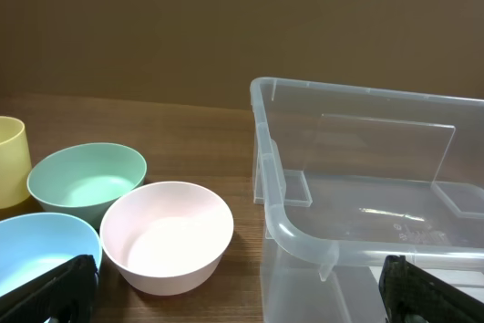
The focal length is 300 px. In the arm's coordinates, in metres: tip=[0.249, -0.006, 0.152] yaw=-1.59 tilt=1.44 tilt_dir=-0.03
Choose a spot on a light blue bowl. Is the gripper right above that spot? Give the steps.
Light blue bowl: at (24, 245)
Going straight down, the gripper lands: below the image
Offset right in the image: about -0.178 m
Offset up in the image: about 0.118 m
Image right, in the arm's axes = (cos(yaw), sin(yaw)) = (cos(-1.59), sin(-1.59)) = (-0.019, -1.000)
Image up, in the arm's axes = (-sin(yaw), cos(yaw)) = (1.000, -0.019)
Move = offset right * image right + offset up * image up = -0.178 * (-0.019, -1.000) + 0.118 * (1.000, -0.019) = (0.121, 0.176) m
Target = tip + move = (0.249, -0.006) + (0.121, 0.176) = (0.370, 0.170) m
Distance to move = sqrt(0.121^2 + 0.176^2) = 0.214 m
Lined up (within 0.02 m)? 0.214 >= 0.02, so no
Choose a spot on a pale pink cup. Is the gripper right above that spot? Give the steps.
Pale pink cup: at (168, 224)
Going straight down, the gripper lands: below the image
Offset right in the image: about -0.061 m
Offset up in the image: about 0.173 m
Image right, in the arm's axes = (cos(yaw), sin(yaw)) = (cos(-1.59), sin(-1.59)) = (-0.019, -1.000)
Image up, in the arm's axes = (-sin(yaw), cos(yaw)) = (1.000, -0.019)
Move = offset right * image right + offset up * image up = -0.061 * (-0.019, -1.000) + 0.173 * (1.000, -0.019) = (0.174, 0.058) m
Target = tip + move = (0.249, -0.006) + (0.174, 0.058) = (0.423, 0.052) m
Distance to move = sqrt(0.174^2 + 0.058^2) = 0.183 m
Lined up (within 0.02 m)? 0.183 >= 0.02, so no
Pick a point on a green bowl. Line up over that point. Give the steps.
Green bowl: at (88, 173)
Going straight down, the gripper lands: below the image
Offset right in the image: about -0.176 m
Offset up in the image: about 0.244 m
Image right, in the arm's axes = (cos(yaw), sin(yaw)) = (cos(-1.59), sin(-1.59)) = (-0.019, -1.000)
Image up, in the arm's axes = (-sin(yaw), cos(yaw)) = (1.000, -0.019)
Move = offset right * image right + offset up * image up = -0.176 * (-0.019, -1.000) + 0.244 * (1.000, -0.019) = (0.247, 0.171) m
Target = tip + move = (0.249, -0.006) + (0.247, 0.171) = (0.496, 0.165) m
Distance to move = sqrt(0.247^2 + 0.171^2) = 0.300 m
Lined up before the move (within 0.02 m)? 0.300 >= 0.02, so no
